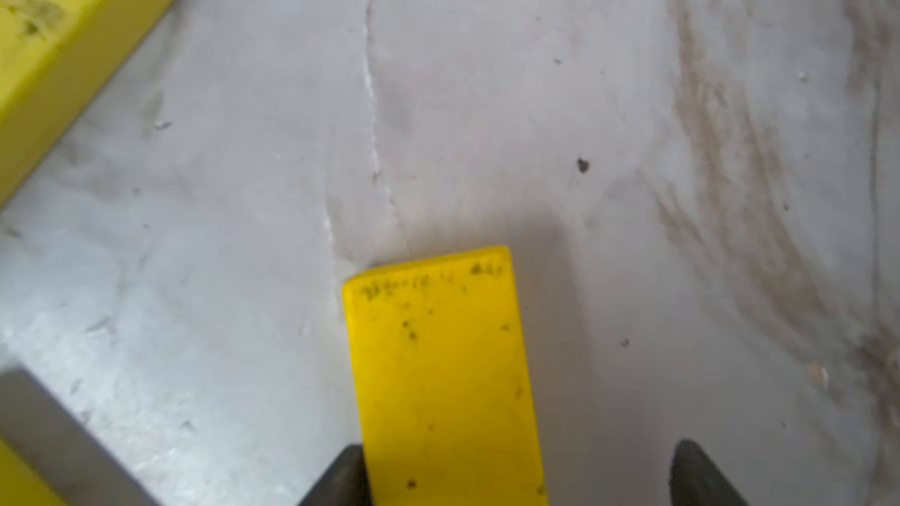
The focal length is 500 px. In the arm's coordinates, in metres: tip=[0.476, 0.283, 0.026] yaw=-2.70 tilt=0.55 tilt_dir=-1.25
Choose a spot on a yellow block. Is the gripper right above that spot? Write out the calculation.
Yellow block: pixel (450, 401)
Where the gripper would land: (527, 473)
Error right in the image ≈ -0.014 m
Error up in the image ≈ 0.017 m
Image right, in the arm's axes = (cos(yaw), sin(yaw)) = (cos(-2.70), sin(-2.70)) = (-0.904, -0.427)
Image up, in the arm's axes = (-sin(yaw), cos(yaw)) = (0.427, -0.904)
Move = error right × image right + error up × image up = -0.014 × (-0.904, -0.427) + 0.017 × (0.427, -0.904) = (0.020, -0.009) m
Target = tip + move = (0.476, 0.283) + (0.020, -0.009) = (0.496, 0.274) m
Length of the move = √(0.020² + (-0.009)²) = 0.022 m
Lined up (within 0.02 m)? 0.022 ≥ 0.02, so no
